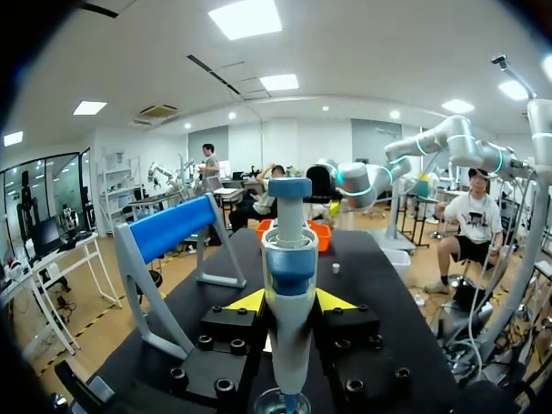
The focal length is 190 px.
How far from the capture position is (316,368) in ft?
0.817

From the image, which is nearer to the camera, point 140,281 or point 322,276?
point 140,281

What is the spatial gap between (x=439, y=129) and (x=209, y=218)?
0.895m

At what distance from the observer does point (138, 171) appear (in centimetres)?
408.8

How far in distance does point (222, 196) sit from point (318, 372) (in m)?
2.539

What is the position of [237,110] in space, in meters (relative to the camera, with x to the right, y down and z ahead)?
(-0.950, -2.345, 4.221)

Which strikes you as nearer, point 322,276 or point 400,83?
point 322,276

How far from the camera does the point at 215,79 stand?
2.550m

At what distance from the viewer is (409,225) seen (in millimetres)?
3174

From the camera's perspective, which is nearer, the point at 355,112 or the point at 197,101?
the point at 197,101

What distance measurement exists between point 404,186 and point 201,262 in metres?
4.842

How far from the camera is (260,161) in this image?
18.708ft

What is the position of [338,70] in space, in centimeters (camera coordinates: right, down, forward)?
(93.0, -216.1, 235.5)

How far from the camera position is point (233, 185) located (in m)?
5.359

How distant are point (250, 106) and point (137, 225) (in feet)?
14.531

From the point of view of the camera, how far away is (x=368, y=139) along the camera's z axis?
16.446ft

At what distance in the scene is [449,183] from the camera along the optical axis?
11.544ft
